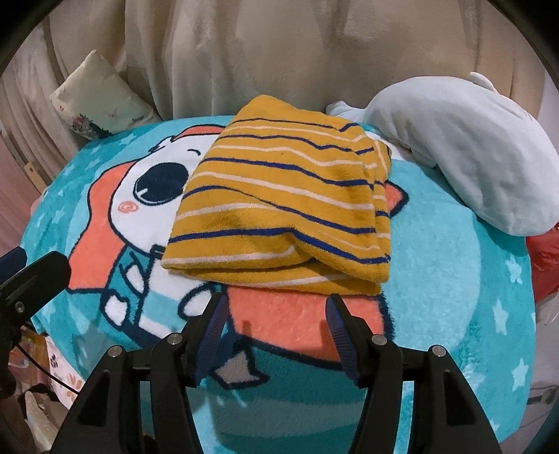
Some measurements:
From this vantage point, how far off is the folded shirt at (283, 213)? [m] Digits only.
0.176
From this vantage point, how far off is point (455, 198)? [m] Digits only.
0.228
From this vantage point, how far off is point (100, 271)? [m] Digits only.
0.205
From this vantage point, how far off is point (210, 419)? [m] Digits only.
0.130
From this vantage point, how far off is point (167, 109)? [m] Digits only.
0.429
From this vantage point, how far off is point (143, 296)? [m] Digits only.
0.188
